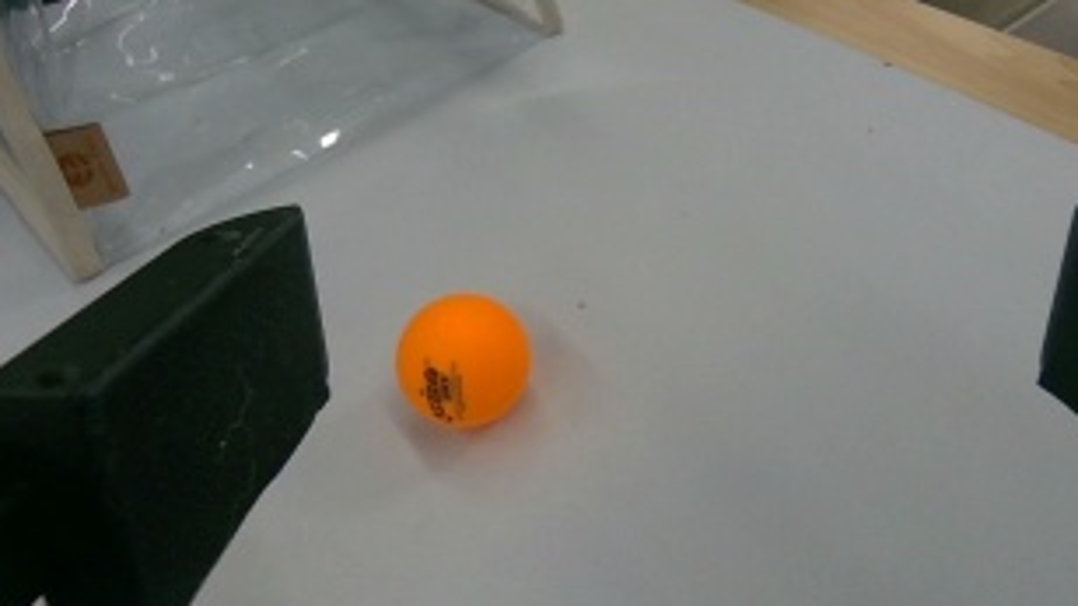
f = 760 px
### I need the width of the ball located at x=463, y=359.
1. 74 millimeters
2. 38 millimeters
2. 38 millimeters

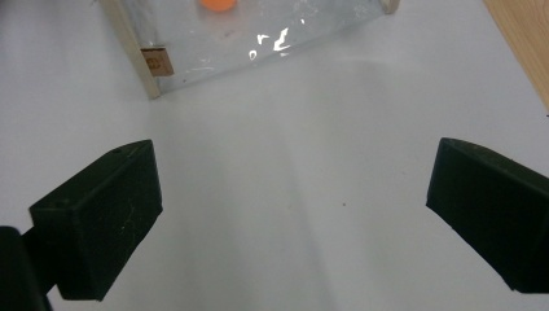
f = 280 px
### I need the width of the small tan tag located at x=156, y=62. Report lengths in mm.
18 millimeters.

